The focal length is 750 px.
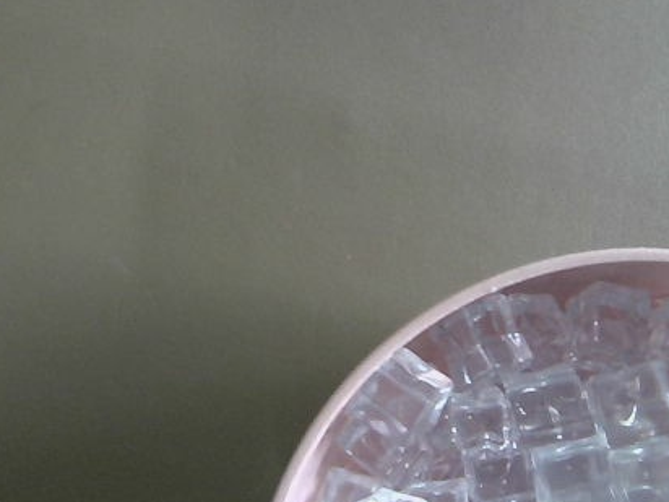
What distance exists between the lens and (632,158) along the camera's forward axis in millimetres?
296

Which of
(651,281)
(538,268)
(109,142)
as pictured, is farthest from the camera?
(109,142)

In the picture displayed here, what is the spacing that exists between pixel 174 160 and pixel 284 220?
0.158 ft

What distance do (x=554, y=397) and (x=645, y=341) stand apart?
0.034 meters

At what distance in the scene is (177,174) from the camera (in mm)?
290

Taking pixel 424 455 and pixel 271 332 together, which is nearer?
pixel 424 455

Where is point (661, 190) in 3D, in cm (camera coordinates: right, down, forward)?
(13.0, -2.4, 29.7)

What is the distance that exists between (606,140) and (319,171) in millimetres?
115

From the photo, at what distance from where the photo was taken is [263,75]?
289 millimetres

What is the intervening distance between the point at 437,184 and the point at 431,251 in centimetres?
2.6

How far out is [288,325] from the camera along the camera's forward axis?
0.966ft

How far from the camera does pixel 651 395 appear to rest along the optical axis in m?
0.237

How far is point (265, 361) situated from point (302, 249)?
1.82 inches

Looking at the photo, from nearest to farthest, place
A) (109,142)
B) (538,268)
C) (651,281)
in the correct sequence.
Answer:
(538,268)
(651,281)
(109,142)

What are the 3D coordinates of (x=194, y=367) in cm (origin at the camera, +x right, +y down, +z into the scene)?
(-5.5, 4.6, 29.4)

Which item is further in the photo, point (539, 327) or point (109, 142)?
point (109, 142)

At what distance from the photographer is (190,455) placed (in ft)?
0.970

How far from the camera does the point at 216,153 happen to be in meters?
0.290

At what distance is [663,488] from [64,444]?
21.6 cm

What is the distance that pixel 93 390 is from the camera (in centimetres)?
29.3

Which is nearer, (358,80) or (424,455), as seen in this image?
(424,455)

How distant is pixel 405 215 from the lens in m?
0.294

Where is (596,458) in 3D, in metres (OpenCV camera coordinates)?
(0.083, 0.066, 0.237)
